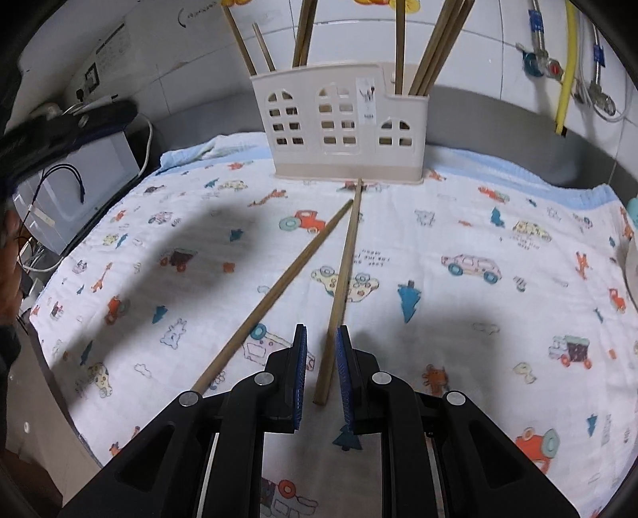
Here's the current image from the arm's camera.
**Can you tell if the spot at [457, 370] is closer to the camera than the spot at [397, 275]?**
yes

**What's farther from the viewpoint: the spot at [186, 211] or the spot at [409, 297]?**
the spot at [186, 211]

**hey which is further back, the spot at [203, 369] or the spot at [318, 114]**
the spot at [318, 114]

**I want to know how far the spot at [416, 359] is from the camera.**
13 centimeters

